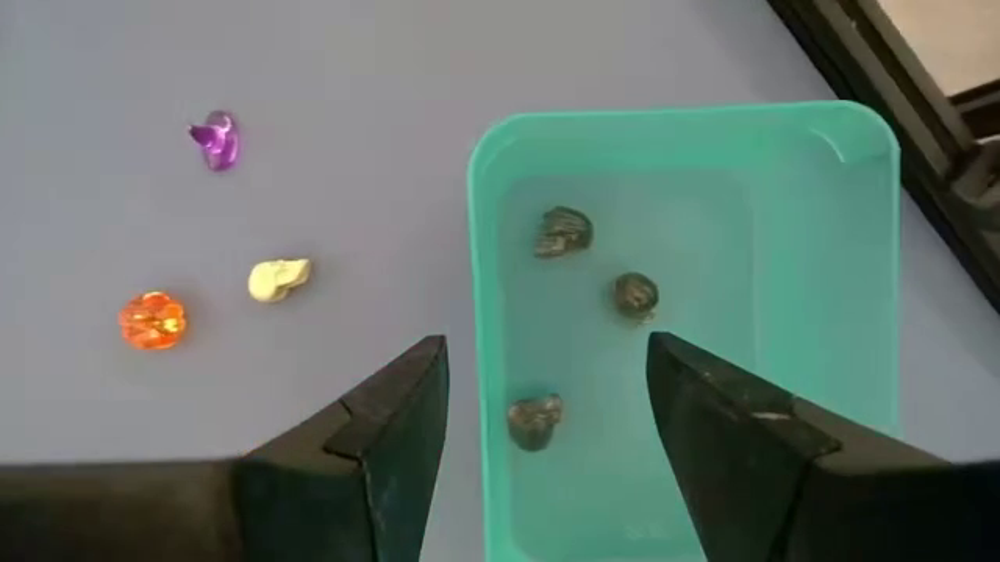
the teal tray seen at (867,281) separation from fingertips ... 114 mm
